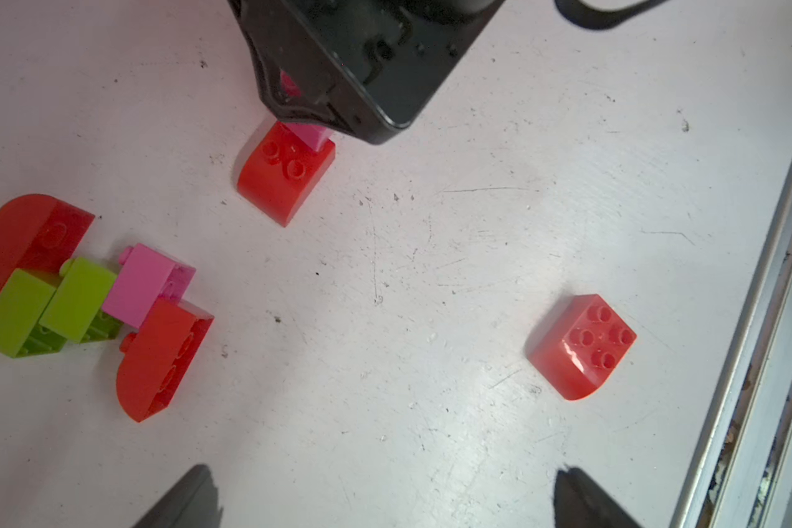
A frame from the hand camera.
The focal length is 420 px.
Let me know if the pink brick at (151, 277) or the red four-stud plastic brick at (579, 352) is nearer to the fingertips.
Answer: The nearer one: the pink brick.
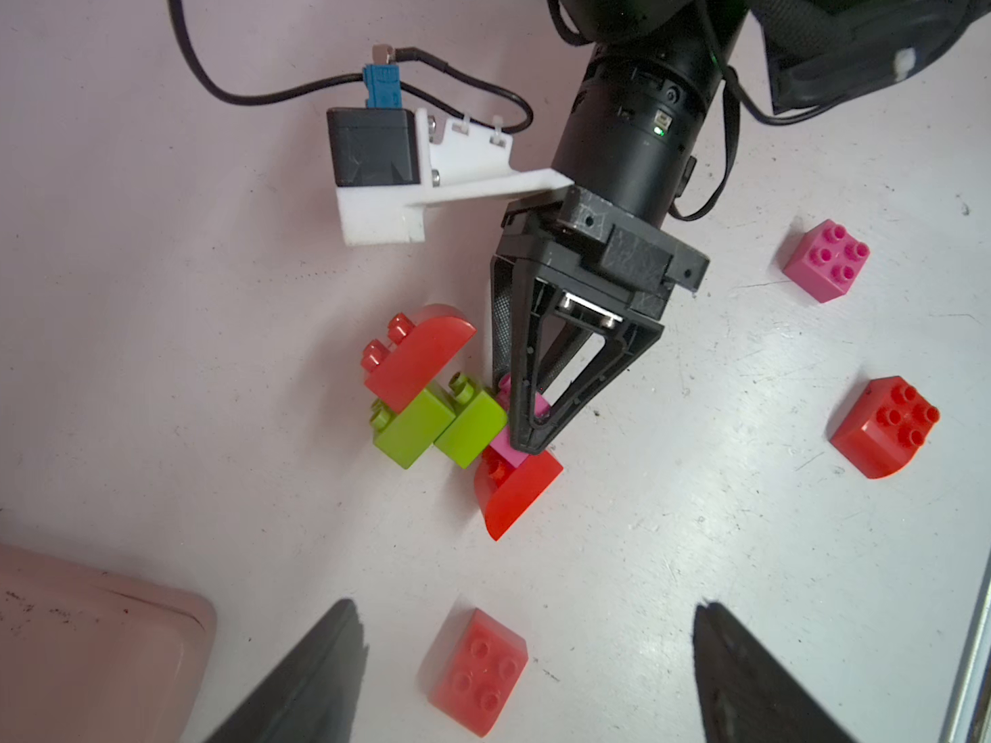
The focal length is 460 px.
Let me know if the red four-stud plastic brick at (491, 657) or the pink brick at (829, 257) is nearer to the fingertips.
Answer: The nearer one: the red four-stud plastic brick.
